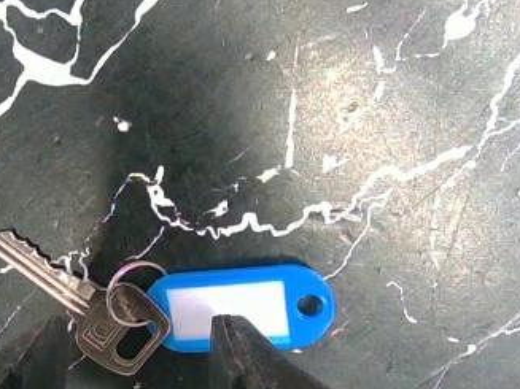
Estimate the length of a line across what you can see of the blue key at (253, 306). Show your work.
Actual size ~ 4.4 cm
Edges: (163, 310), (335, 304)
Apparent size = sqrt((335 - 163)**2 + (310 - 304)**2) = 172 px
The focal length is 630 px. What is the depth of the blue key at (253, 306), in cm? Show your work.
Depth = focal length * actual size / apparent size = 630 * 4.4 / 172 = 16.1 cm
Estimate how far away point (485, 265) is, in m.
0.156
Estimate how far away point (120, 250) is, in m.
0.164
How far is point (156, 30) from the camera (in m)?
0.149
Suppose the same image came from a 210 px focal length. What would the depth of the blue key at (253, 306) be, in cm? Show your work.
Depth = focal length * actual size / apparent size = 210 * 4.4 / 172 = 5.4 cm
